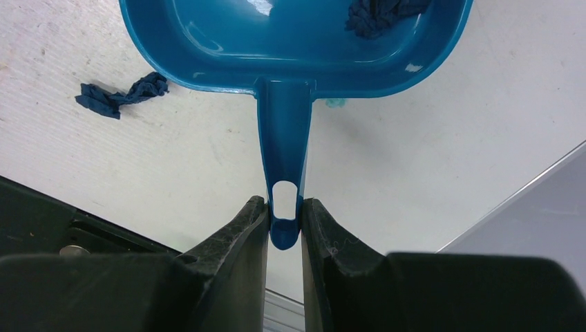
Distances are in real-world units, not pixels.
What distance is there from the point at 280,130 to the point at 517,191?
303mm

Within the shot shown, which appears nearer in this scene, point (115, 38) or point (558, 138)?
point (115, 38)

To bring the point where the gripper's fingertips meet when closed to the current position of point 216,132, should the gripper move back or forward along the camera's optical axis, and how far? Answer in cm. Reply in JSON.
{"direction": "forward", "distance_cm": 9.8}

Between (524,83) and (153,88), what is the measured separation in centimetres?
29.1

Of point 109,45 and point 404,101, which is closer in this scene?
point 109,45

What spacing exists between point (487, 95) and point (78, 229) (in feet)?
1.285

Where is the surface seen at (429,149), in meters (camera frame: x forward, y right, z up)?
(0.270, 0.125, 0.014)

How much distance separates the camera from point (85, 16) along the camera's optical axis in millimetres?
197

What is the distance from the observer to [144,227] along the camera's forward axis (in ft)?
0.971

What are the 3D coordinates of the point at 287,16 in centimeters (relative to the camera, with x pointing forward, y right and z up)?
(11.8, -0.1, 5.9)

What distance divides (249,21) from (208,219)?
0.217 metres

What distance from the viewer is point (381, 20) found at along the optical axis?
0.364ft

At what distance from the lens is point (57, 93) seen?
8.75 inches

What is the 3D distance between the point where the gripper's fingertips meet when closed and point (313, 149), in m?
0.119

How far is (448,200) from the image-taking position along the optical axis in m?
0.303

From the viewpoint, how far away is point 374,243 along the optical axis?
0.328m

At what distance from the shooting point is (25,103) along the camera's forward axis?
225 millimetres

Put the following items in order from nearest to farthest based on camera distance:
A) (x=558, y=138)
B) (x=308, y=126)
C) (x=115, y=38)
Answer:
(x=308, y=126), (x=115, y=38), (x=558, y=138)

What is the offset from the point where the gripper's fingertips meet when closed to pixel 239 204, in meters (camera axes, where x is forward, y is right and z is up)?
(0.139, -0.046, -0.019)

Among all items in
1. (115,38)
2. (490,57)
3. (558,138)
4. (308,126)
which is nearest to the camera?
(308,126)

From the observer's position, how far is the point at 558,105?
0.255 meters

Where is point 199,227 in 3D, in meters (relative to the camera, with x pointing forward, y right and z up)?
(0.299, -0.091, -0.062)

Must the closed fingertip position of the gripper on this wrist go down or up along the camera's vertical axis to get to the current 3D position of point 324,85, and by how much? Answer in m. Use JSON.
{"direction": "up", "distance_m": 0.048}

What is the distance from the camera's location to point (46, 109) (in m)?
0.228

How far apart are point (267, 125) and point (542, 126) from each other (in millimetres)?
277

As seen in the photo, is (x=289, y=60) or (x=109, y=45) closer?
(x=289, y=60)

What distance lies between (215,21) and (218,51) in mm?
11
